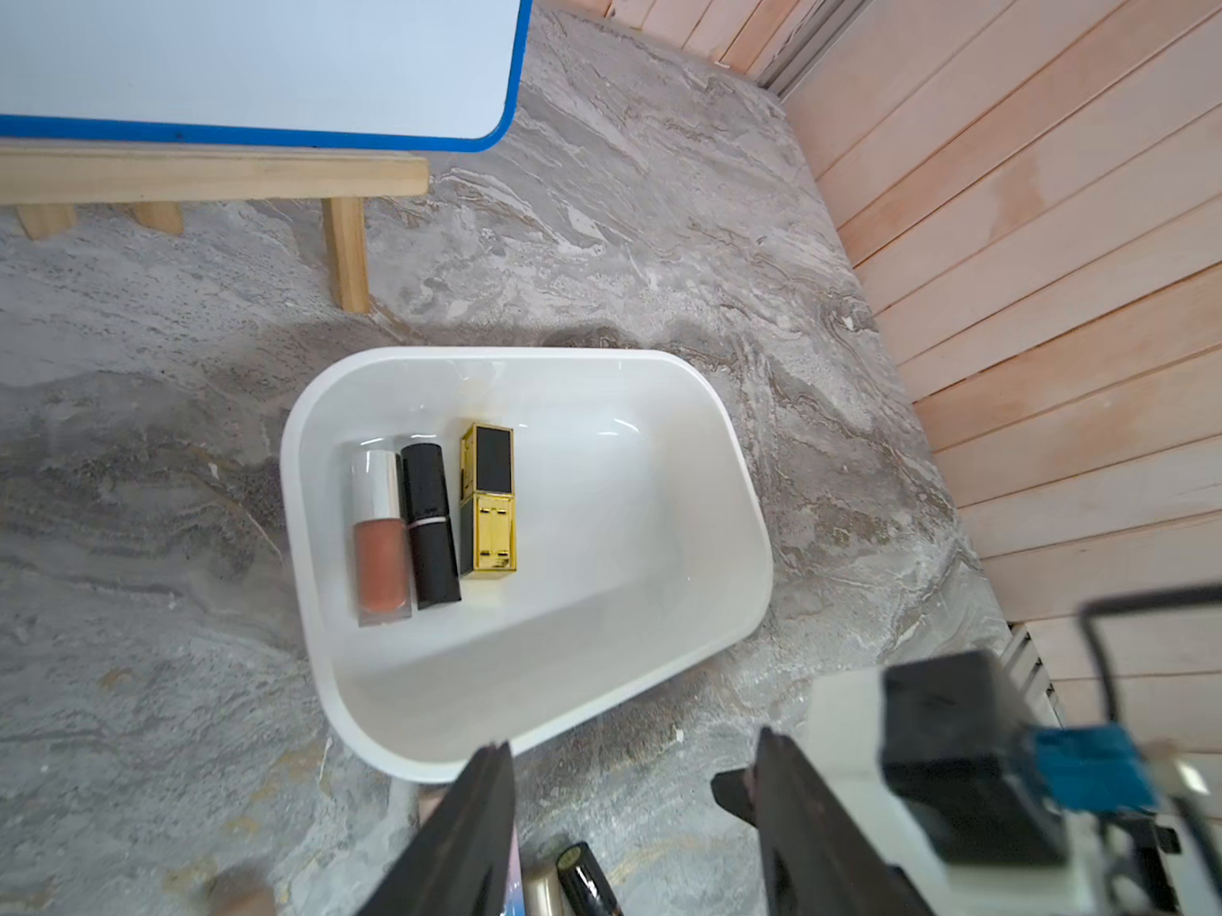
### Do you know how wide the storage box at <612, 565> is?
16.2 cm

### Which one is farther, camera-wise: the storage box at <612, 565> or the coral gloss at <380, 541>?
the storage box

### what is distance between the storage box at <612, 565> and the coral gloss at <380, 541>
13.6 cm

